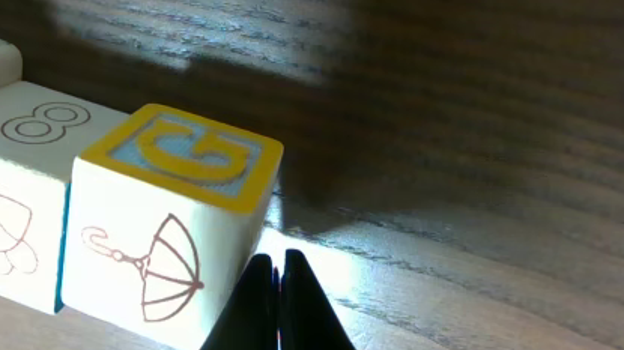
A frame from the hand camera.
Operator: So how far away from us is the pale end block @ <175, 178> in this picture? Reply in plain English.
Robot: 7.8 cm.
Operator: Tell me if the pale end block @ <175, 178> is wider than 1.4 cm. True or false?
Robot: true
